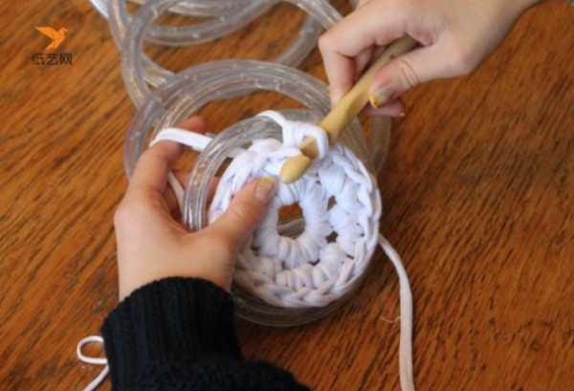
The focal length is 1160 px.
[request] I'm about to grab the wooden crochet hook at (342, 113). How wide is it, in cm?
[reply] 1.4 cm or so.
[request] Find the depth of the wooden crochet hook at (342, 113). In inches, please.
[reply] Roughly 29.9 in.
